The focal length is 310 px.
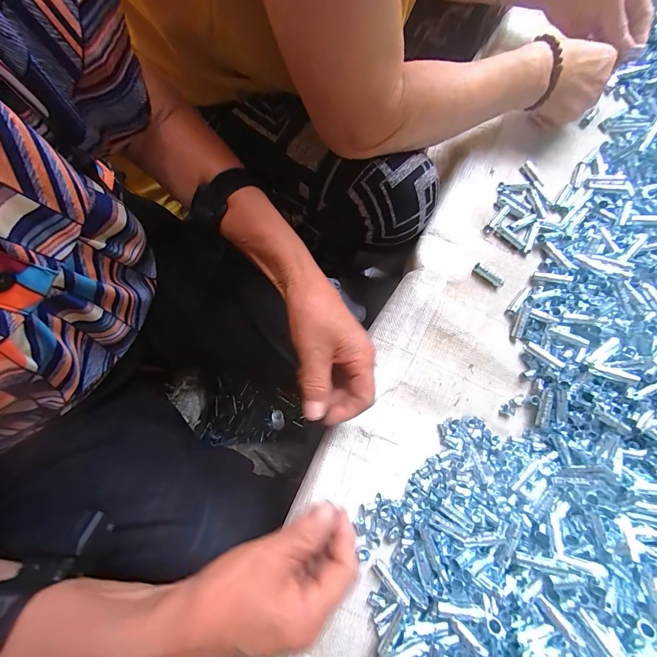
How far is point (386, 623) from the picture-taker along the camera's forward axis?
278mm

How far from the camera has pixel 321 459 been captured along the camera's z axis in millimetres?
303

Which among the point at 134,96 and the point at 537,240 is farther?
the point at 537,240

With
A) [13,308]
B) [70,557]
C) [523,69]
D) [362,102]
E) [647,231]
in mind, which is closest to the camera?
[13,308]

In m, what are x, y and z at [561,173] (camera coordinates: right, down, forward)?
(0.319, -0.212, 0.422)

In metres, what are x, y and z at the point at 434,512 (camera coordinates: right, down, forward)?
(0.103, 0.177, 0.297)

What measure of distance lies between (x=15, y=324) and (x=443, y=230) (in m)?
0.406

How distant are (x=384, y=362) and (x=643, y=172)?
432 mm

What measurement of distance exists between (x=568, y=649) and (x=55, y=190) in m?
0.529

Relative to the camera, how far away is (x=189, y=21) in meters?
0.300

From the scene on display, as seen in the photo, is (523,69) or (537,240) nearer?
(523,69)

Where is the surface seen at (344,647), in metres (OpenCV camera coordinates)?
(0.014, 0.286, 0.276)

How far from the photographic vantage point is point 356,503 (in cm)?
29.5

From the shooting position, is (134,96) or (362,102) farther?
(362,102)

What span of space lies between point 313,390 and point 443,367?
16.6cm

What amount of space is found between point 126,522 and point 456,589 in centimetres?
31.6

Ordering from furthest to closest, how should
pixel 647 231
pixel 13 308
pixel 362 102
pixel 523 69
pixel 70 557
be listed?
pixel 647 231 > pixel 523 69 > pixel 362 102 > pixel 70 557 > pixel 13 308

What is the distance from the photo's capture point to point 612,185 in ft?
1.340

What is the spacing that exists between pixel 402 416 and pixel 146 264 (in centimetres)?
31.1

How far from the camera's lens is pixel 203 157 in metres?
0.278

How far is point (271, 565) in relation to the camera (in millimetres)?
201

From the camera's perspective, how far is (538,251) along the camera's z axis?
385mm

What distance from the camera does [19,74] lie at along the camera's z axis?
168 mm
